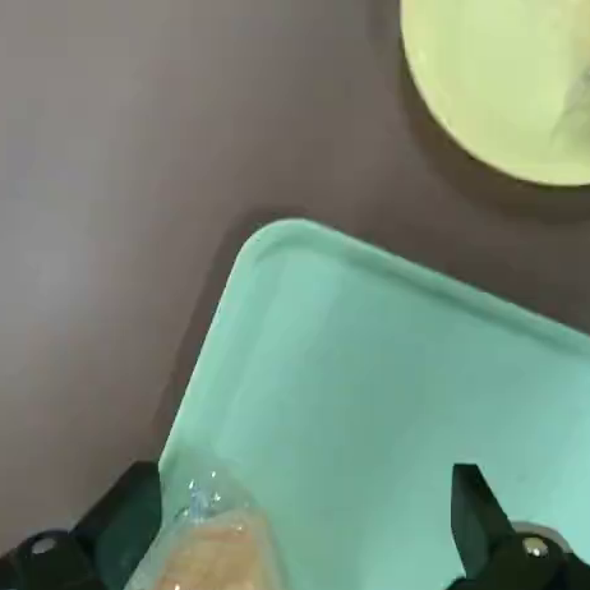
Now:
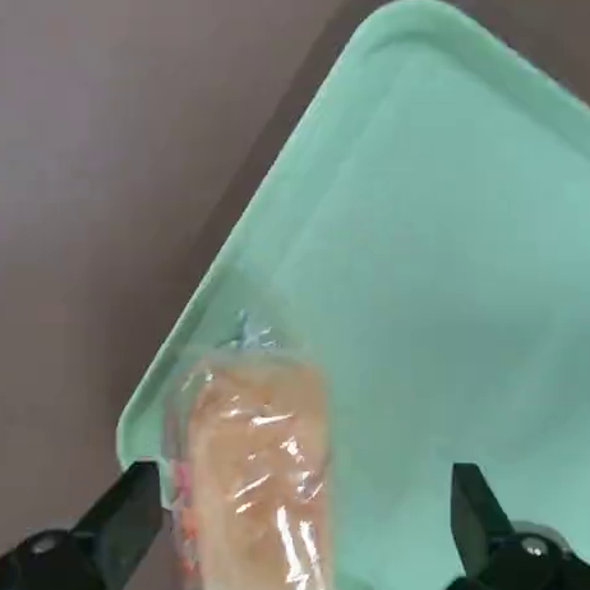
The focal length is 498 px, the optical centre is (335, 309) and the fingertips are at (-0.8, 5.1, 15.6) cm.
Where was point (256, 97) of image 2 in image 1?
[174, 313]
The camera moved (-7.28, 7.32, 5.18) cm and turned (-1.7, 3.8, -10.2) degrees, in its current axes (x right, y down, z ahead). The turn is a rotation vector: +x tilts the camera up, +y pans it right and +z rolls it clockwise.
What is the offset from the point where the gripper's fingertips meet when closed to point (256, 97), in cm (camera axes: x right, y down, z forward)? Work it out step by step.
Same point in image 1: (174, 313)
Lens distortion: small
Corrected for the turn = (174, 313) rotated by (1.7, -3.8, 10.2) degrees = (140, 266)
Parallax in y = 266 - 97 = 169 px
Pixels from centre = 266 - 309 = -43 px
Depth = (focal length * move down - pixels from centre * move ahead) / parallax = (498 * 7.32 - (-43) * 5.18) / 169 = (3645.36 - (-222.74)) / 169 = 3868.1 / 169 = 22.9 cm
Right of the camera = (x - centre x) * depth / focal length = (256 - 335) * 22.9 / 498 = -3.6 cm
Down from the camera = (y - centre y) * depth / focal length = (97 - 309) * 22.9 / 498 = -9.7 cm
Offset = (right, down, depth) - fingertips = (-3.6, -9.7, 22.9) - (-0.8, 5.1, 15.6) = (-2.8, -14.8, 7.3) cm
Is that point where the fingertips would close? no
